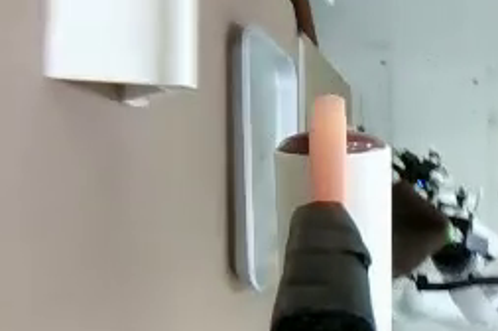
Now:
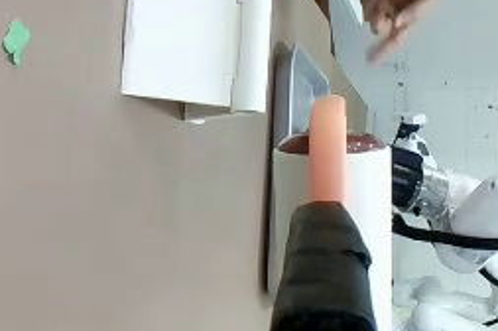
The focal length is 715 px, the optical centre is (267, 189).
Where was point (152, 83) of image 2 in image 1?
[77, 65]
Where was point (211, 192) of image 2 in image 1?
[160, 174]
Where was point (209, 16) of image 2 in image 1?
out of view
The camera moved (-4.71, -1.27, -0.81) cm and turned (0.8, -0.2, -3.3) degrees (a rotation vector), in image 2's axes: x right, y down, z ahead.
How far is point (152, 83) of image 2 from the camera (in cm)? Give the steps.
In image 1: (77, 65)
Lens distortion: too large to triangulate
Estimated depth ≈ 50.5 cm
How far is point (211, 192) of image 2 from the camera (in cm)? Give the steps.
In image 1: (160, 174)
Lens distortion: small
Without the rotation = (160, 174) rotated by (-0.8, 0.2, 3.3) degrees = (163, 178)
Disparity in x = 163 - 211 = -48 px
Pixels from centre = 163 - 267 = -104 px
Depth = (focal length * move right - pixels from centre * move ahead) / disparity = (715 * (-4.71) - (-104) * (-0.81)) / (-48) = (-3367.65 - 84.24) / (-48) = -3451.89 / (-48) = 71.9 cm
